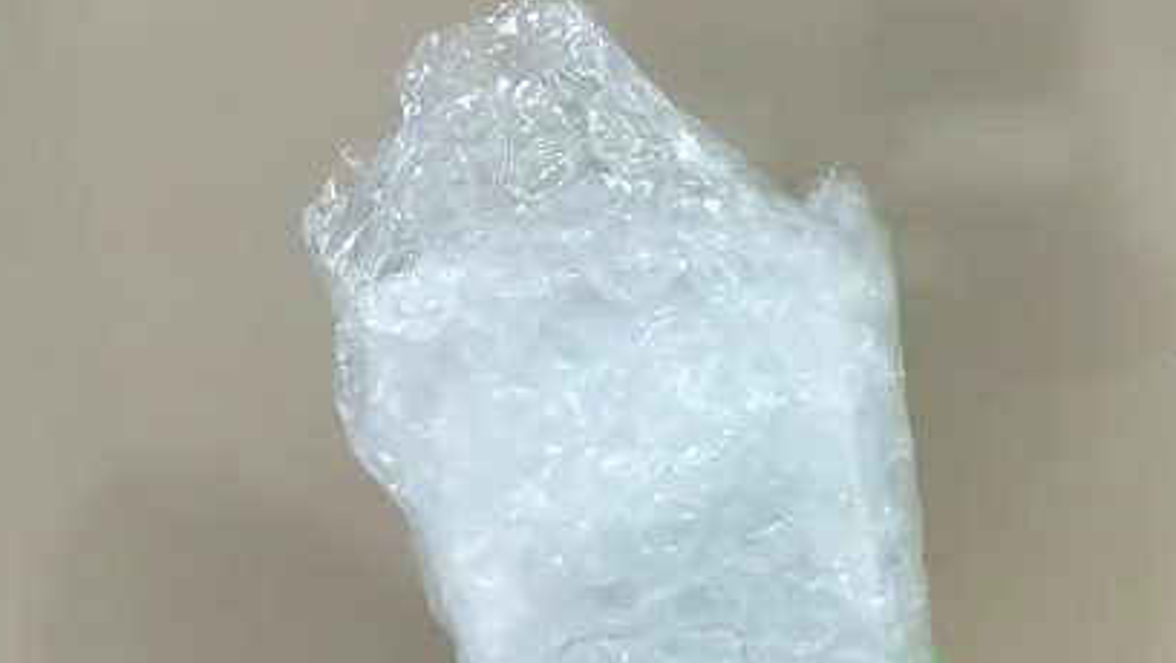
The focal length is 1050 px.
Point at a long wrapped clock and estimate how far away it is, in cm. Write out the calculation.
Location: (644, 566)
Opposite edges: (424, 577), (914, 480)
Size in pixels = √((914 - 424)² + (577 - 480)²) = 500 px
True size ≈ 5.4 cm
Distance from the camera = focal length · true size / size in pixels = 1050 · 5.4 / 500 = 11.3 cm
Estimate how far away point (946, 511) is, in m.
0.19
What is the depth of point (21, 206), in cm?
18.1
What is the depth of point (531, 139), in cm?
9.7
